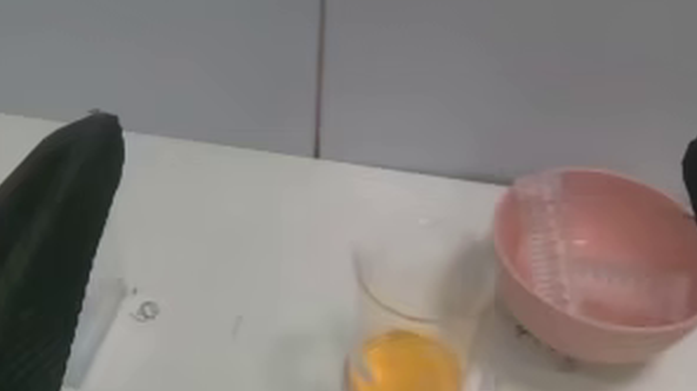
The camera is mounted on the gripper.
The spot at pixel column 521, row 126 appears at a camera distance of 60.8 cm.
Of the two, the spot at pixel column 184, row 147 and the spot at pixel column 420, row 297, the one nearest the camera is the spot at pixel column 420, row 297.
The distance from the camera to the spot at pixel column 344, row 276 is 55.6 cm.
